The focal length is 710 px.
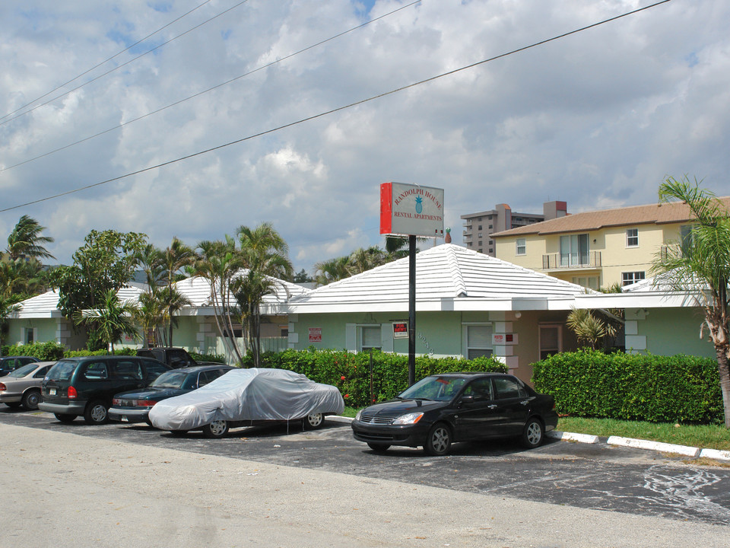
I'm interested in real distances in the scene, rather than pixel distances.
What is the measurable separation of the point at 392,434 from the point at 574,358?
224 inches

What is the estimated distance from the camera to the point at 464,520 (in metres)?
7.91

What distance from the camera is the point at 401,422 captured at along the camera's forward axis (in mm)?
12314

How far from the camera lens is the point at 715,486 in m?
9.69

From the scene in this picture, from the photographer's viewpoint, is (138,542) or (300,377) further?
(300,377)

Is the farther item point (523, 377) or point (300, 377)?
point (523, 377)

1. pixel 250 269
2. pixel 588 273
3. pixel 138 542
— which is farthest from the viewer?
pixel 588 273

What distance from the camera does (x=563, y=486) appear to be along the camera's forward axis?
9786 mm

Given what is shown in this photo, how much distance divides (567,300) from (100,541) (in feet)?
44.1

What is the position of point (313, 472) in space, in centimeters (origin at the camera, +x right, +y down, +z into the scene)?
(-80, 310, 1114)

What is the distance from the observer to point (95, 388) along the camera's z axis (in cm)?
1794

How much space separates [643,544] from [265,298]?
19217 millimetres

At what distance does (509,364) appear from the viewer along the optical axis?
58.9ft

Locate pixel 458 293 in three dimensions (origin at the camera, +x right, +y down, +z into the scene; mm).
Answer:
(2449, 507, 18448)

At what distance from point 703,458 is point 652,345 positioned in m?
4.64

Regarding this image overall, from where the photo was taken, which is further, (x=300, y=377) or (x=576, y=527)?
(x=300, y=377)

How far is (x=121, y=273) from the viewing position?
3264cm

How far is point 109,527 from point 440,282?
13.6 m

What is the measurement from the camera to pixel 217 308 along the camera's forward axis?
26.1 metres

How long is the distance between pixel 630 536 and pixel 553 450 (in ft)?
19.4

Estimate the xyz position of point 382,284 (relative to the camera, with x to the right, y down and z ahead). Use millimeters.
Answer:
(532, 319, 21947)

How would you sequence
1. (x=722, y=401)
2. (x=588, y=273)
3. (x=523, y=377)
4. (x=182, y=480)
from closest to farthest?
(x=182, y=480), (x=722, y=401), (x=523, y=377), (x=588, y=273)

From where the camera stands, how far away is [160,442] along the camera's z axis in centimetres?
1472
